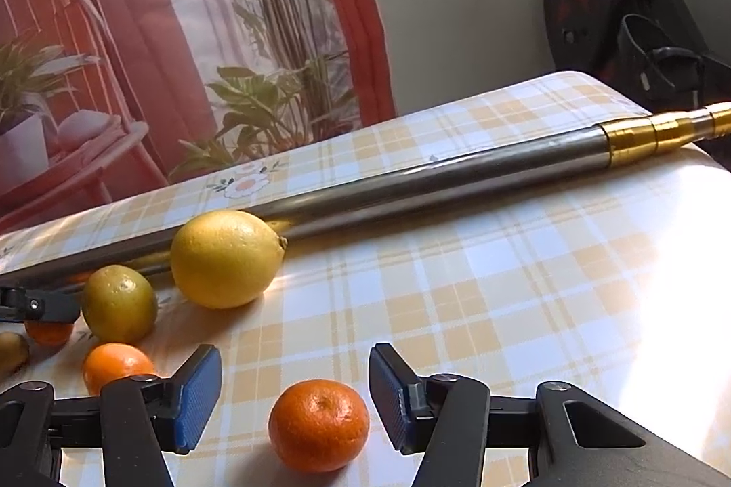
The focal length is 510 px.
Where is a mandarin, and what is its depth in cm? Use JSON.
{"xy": [319, 425], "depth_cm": 17.9}
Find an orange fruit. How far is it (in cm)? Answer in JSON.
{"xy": [50, 333], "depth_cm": 29.6}
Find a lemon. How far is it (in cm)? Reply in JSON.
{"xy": [227, 259], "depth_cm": 26.4}
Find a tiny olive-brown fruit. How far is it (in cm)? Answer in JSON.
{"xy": [9, 350], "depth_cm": 29.2}
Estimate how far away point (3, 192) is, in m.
0.66
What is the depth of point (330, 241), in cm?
31.3
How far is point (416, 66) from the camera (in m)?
1.26
